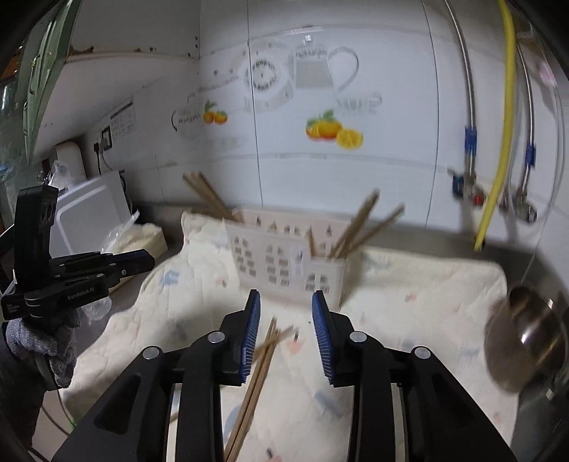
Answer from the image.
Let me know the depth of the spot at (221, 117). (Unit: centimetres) Depth: 38.5 centimetres.
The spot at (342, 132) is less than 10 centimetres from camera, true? no
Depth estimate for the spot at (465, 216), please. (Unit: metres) Looks like 0.301 metres.
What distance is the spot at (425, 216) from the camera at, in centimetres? That's 33.8 centimetres.
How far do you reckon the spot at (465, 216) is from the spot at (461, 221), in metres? The distance is about 0.012 metres.
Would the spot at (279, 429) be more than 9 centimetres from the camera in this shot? yes
